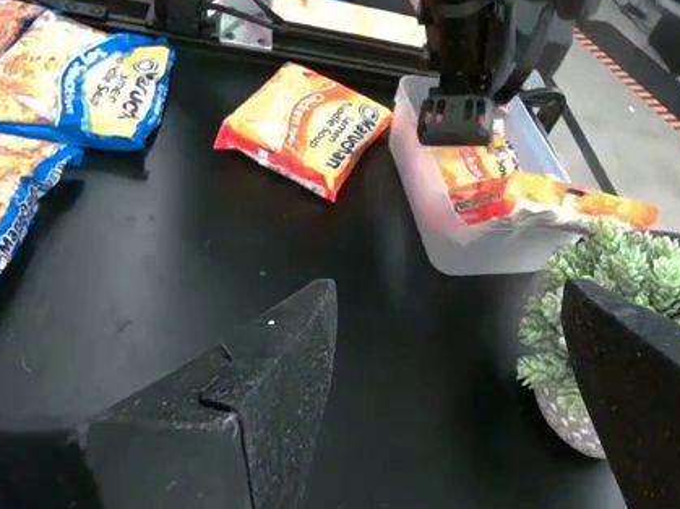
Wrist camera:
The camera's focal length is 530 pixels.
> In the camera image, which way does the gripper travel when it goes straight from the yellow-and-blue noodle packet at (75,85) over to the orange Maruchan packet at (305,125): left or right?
right
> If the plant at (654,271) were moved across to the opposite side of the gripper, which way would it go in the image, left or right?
left
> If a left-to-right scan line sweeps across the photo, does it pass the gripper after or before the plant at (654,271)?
before
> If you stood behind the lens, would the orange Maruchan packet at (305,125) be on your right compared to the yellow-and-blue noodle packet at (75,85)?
yes
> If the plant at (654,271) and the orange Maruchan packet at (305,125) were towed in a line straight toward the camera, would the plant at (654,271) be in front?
yes
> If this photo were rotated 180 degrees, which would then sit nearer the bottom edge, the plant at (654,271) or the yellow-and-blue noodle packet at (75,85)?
the yellow-and-blue noodle packet
